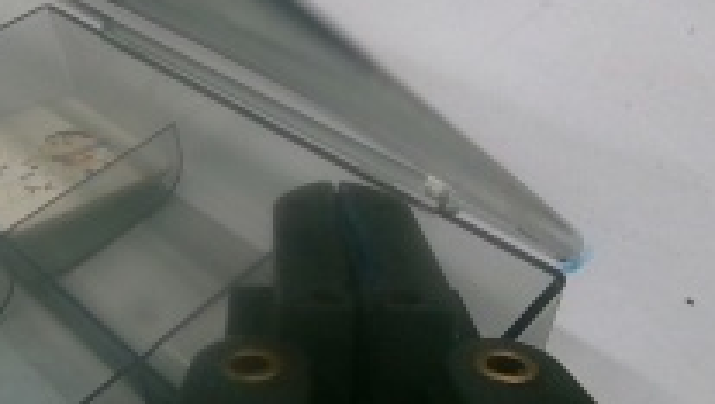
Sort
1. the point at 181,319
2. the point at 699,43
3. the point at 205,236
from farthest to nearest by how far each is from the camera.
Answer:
the point at 699,43 > the point at 205,236 > the point at 181,319

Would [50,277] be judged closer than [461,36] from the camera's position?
Yes

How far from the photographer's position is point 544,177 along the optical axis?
234mm

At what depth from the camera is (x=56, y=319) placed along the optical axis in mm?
194

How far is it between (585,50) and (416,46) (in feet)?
0.199

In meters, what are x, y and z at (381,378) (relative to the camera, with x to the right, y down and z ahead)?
(0.002, 0.018, 0.078)

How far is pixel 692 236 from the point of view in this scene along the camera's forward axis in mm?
215

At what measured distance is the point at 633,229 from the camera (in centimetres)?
21.7

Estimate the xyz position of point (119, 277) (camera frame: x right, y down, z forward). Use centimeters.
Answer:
(-6.7, 2.1, 20.6)

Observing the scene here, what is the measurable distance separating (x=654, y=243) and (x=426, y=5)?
0.472 feet

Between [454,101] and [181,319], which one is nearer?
[181,319]

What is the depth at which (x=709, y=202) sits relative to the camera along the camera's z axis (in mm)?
225

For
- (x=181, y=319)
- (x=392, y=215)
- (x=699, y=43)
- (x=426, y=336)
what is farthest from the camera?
(x=699, y=43)

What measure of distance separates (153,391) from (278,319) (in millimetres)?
110

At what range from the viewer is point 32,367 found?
0.601ft

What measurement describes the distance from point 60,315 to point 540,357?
155 mm

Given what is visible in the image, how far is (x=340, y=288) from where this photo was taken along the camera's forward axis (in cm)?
8.3

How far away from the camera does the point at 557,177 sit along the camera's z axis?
0.233 meters

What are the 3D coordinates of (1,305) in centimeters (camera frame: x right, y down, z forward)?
(-9.8, 2.9, 19.7)

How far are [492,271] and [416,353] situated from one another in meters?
0.072

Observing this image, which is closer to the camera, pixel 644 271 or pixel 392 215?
pixel 392 215

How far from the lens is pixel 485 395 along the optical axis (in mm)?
69
